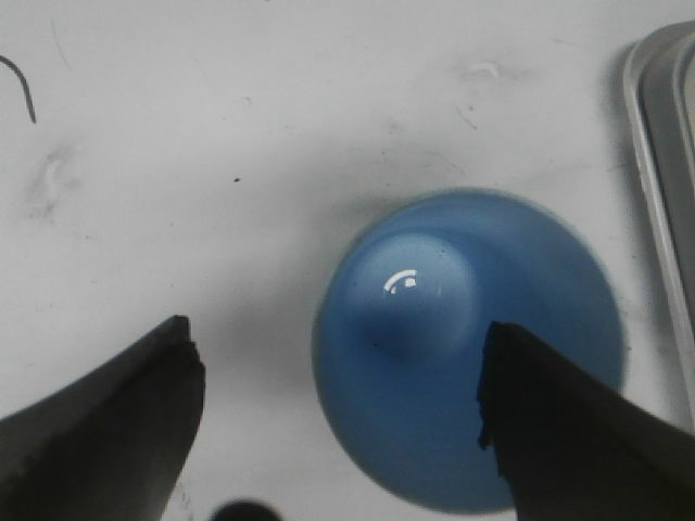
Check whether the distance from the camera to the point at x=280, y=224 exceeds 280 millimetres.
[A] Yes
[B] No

B

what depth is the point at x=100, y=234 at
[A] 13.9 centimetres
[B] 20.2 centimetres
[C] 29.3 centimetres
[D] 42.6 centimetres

B

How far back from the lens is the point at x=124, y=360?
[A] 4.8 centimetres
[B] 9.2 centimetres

B

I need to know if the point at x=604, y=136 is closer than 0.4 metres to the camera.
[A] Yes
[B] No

A

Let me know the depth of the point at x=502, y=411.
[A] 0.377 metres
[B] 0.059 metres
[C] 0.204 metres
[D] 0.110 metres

D

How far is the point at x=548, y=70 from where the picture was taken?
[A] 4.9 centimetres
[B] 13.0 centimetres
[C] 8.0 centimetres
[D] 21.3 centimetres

D

